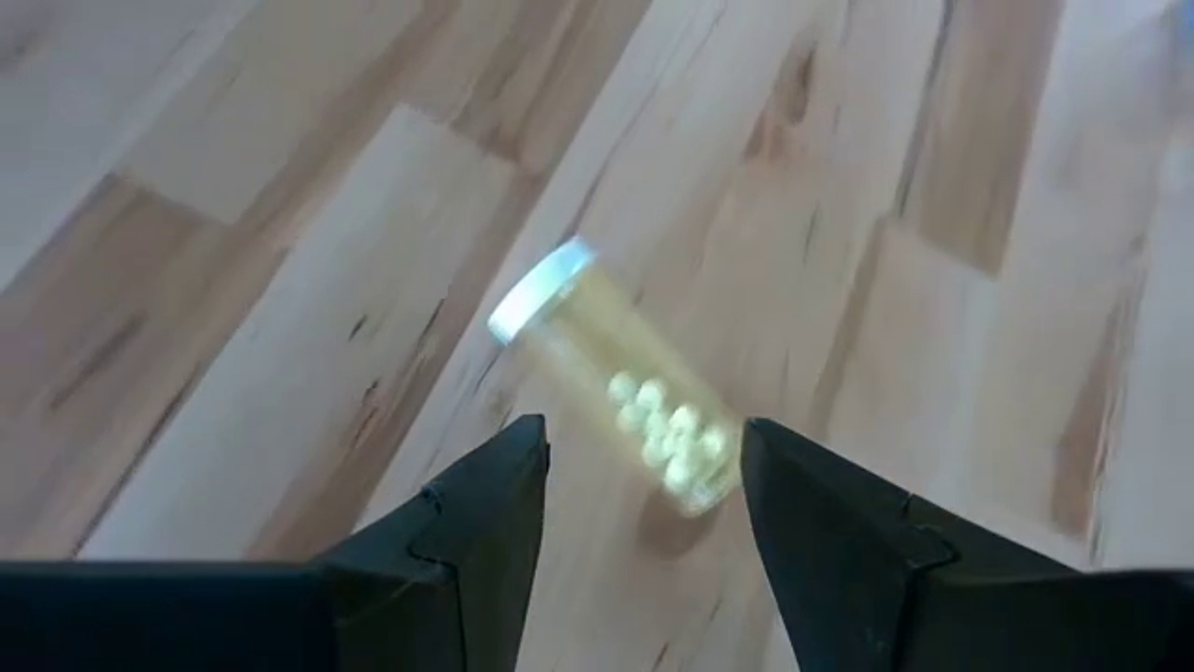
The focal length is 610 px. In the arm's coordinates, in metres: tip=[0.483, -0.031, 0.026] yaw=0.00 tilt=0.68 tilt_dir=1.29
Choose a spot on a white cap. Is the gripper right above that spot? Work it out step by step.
White cap: at (541, 286)
Going straight down, the gripper lands at: (611, 466)
Offset right in the picture ≈ -0.019 m
Offset up in the picture ≈ 0.038 m
Picture right, in the arm's axes = (cos(yaw), sin(yaw)) = (cos(0.00), sin(0.00)) = (1.000, 0.000)
Picture up, in the arm's axes = (-sin(yaw), cos(yaw)) = (0.000, 1.000)
Move = offset right × picture right + offset up × picture up = -0.019 × (1.000, 0.000) + 0.038 × (0.000, 1.000) = (-0.019, 0.038) m
Goal = tip + move = (0.483, -0.031) + (-0.019, 0.038) = (0.464, 0.007) m
Distance to move = √((-0.019)² + 0.038²) = 0.042 m
Lined up (within 0.02 m)? 0.042 ≥ 0.02, so no
